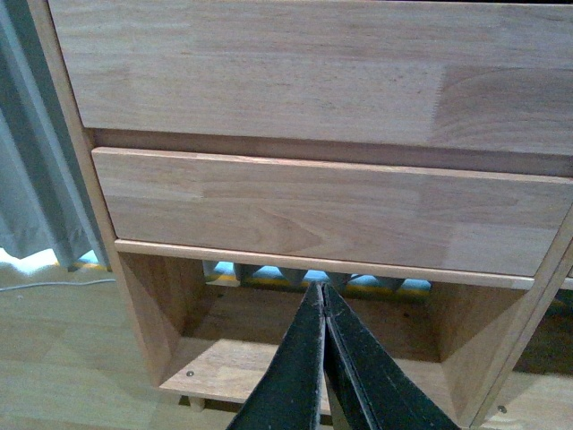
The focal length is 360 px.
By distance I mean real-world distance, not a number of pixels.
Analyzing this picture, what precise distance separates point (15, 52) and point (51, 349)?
68.3 centimetres

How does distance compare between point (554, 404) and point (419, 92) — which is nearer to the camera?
point (419, 92)

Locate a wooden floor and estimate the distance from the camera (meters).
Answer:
(63, 359), 0.840 meters

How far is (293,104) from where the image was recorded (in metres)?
0.357

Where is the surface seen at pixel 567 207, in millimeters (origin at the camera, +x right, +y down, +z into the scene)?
(302, -14, 380)

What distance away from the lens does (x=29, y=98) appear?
0.845 meters

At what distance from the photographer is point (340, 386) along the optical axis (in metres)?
0.075

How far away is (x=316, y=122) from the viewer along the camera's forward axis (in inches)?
14.31

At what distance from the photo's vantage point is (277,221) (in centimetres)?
43.5

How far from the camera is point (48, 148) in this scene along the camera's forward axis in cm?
91.4

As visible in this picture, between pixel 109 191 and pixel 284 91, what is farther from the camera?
pixel 109 191

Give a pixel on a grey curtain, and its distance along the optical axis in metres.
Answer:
[36,179], 0.933 metres

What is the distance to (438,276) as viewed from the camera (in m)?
0.446

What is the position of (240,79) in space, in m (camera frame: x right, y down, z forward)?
(-0.045, -0.138, 0.350)

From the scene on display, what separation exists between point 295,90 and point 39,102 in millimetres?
748

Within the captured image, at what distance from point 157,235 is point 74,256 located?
79.3 centimetres

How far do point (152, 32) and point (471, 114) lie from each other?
315 millimetres

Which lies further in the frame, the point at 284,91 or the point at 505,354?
the point at 505,354

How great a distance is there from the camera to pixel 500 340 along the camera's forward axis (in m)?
0.514
